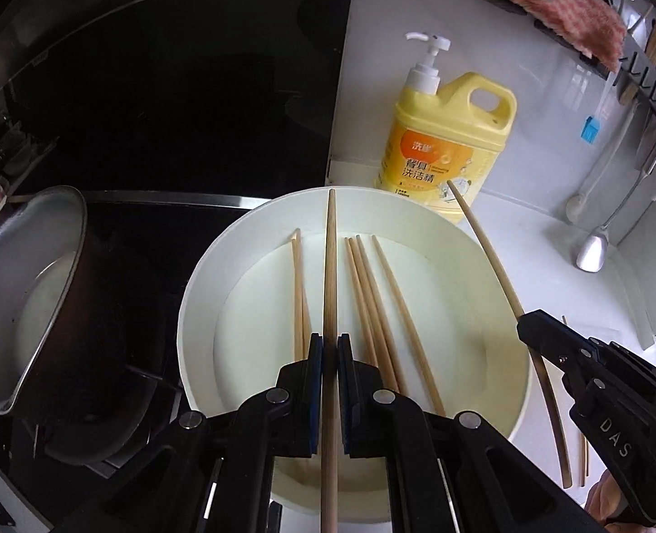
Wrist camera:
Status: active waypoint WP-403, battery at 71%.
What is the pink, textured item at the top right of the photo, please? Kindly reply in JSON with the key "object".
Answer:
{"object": "cloth"}
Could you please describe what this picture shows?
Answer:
A black two-jawed gripper holds a wooden stick over a large pale basin with more sticks in it, on a kitchen counter beside a dark stove and a yellow bottle.
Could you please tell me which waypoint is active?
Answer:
The active waypoint is WP-403.
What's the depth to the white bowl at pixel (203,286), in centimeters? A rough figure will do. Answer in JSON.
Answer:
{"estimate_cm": 20}
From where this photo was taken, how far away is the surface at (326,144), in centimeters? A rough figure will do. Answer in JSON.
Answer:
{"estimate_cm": 29}
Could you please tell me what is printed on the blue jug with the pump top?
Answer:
The jug with the pump top is actually yellow, and it has an orange label with Chinese writing on it.
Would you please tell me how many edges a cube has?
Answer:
Twelve edges
